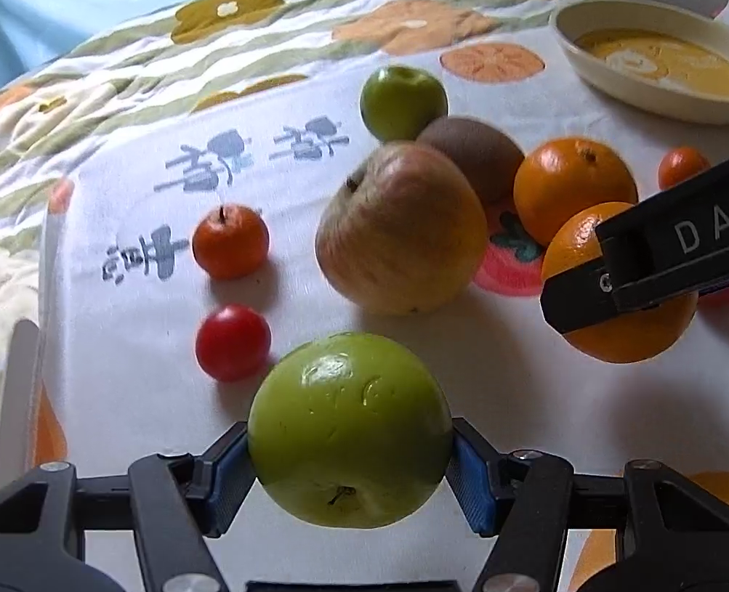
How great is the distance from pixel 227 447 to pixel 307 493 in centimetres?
2.1

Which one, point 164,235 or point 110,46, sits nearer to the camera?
point 164,235

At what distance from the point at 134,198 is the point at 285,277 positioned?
14.3 centimetres

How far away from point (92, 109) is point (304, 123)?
731 mm

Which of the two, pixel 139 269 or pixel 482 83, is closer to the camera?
pixel 139 269

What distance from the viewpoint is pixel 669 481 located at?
8.7 cm

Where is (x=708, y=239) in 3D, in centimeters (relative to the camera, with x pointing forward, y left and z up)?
(9.2, -6.9, 1.2)

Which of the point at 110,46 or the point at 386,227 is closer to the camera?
the point at 386,227

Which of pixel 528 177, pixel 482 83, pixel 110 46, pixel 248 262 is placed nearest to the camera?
pixel 528 177

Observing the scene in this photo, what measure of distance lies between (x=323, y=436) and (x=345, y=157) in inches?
9.71

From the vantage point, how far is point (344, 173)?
0.321 meters

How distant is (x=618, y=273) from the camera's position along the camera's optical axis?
106 millimetres

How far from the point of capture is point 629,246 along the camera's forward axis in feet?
0.342

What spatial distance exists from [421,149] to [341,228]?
1.82 inches

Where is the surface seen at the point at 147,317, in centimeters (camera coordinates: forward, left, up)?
(26.2, 11.1, -1.1)

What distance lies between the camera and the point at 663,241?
99 millimetres

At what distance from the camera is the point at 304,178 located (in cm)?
32.3

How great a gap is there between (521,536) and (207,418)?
17.3 cm

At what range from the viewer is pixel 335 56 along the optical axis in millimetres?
839

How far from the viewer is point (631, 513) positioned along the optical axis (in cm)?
8.0

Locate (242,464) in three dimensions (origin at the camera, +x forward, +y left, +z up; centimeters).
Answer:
(12.0, 2.8, -3.9)

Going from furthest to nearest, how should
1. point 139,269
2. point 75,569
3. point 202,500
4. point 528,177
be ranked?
point 139,269, point 528,177, point 202,500, point 75,569

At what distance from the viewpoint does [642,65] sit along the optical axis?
1.227ft
